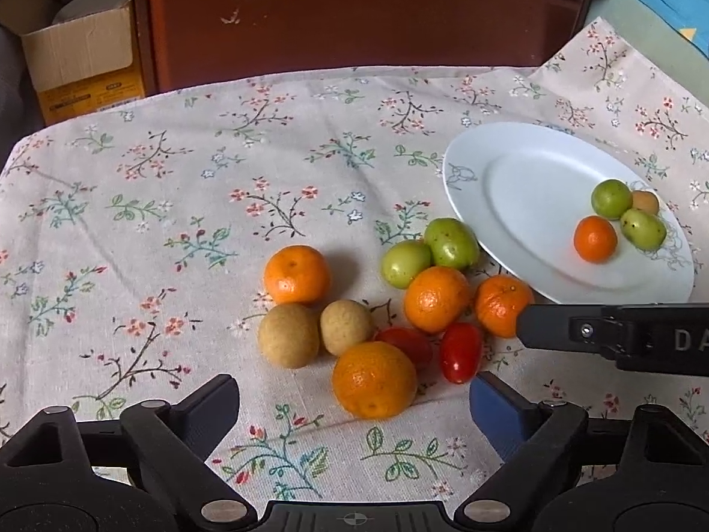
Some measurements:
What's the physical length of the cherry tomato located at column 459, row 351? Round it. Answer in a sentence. It's about 1 in long.
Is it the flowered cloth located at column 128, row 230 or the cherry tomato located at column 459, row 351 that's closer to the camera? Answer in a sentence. The cherry tomato is closest.
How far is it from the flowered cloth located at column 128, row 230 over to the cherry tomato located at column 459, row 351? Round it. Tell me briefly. Looks like 8 in.
